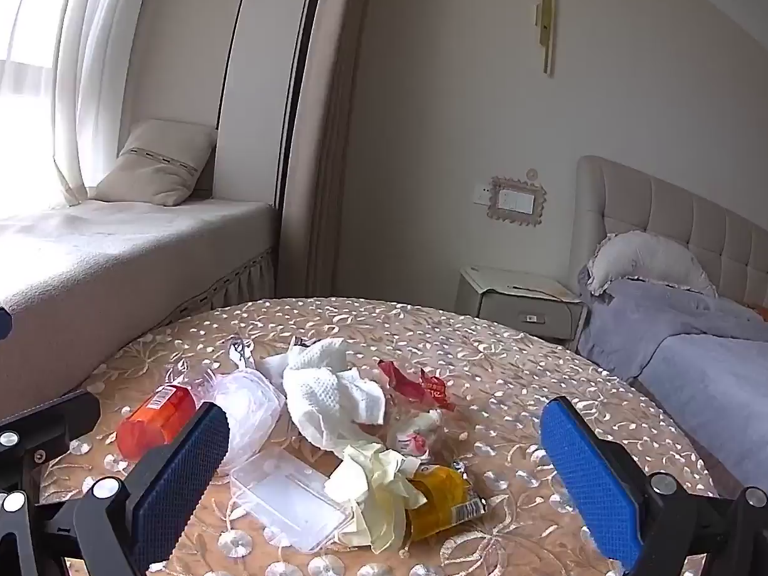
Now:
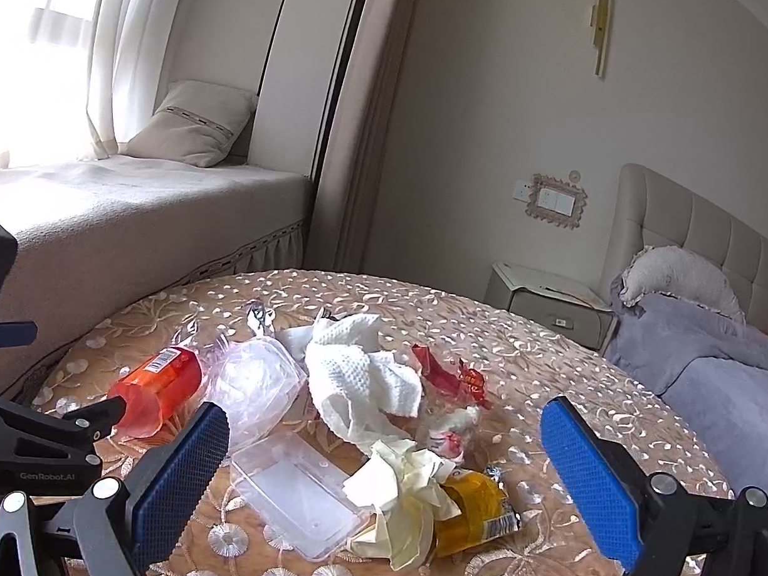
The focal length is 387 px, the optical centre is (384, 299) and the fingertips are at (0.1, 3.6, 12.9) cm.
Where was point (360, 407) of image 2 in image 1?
[332, 420]
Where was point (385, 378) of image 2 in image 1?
[353, 393]
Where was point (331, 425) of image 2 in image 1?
[309, 437]
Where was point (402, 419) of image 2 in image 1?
[370, 427]
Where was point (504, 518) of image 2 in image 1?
[471, 503]
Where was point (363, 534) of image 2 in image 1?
[347, 526]
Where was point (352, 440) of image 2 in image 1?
[328, 448]
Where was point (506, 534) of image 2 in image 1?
[474, 517]
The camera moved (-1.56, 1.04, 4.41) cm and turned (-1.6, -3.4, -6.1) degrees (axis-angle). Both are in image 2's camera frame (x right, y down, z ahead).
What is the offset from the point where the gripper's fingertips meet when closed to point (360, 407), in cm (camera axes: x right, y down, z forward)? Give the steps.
Match in image 1: (332, 420)
Lens distortion: too large to triangulate
Depth by eye ≈ 22.2 cm
Right of the camera ≈ -1.4 cm
Down from the camera ≈ 6.4 cm
From the fingertips = (right, down, depth) − fingertips = (-1.4, 6.4, 22.2) − (0.1, 3.6, 12.9) = (-1.5, 2.8, 9.3) cm
Between the fingers? no
